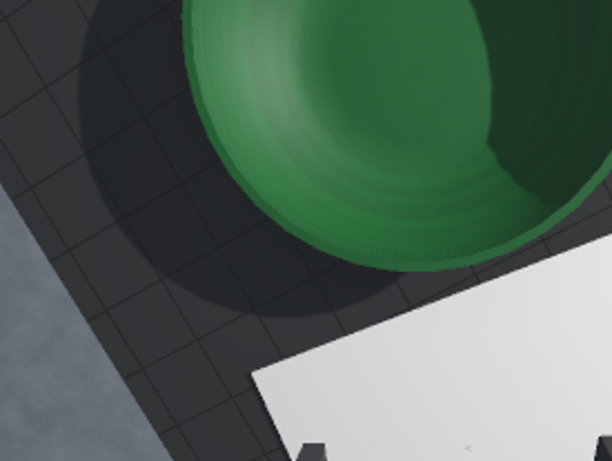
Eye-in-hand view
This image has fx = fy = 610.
Does the bowl @ (423, 16) lie beyond 46 centimetres of the camera? Return JSON.
Answer: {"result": false}
Tell me the distance from the viewpoint to the spot at (79, 295). Give it in centimetres. Return JSON.
Answer: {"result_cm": 25.4}
Quick one: depth of the spot at (96, 281) in centimetres? Return JSON.
Answer: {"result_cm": 25.1}
i need the depth for the spot at (437, 295)
Give it in centimetres. Return JSON.
Answer: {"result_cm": 22.0}
How far apart are the spot at (541, 301) and the bowl @ (423, 16) in real space, point to point in centimetres? Return JSON.
Answer: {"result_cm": 10.5}
Tell me the distance between the camera and the spot at (67, 36). Give it in centimetres. Return JSON.
Answer: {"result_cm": 24.5}
What's the distance from my viewpoint to the spot at (541, 301) in centimetres? Return JSON.
Answer: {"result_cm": 21.0}
Depth of the spot at (350, 344) from the viewer in centimetres? Return JSON.
Answer: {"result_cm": 22.8}
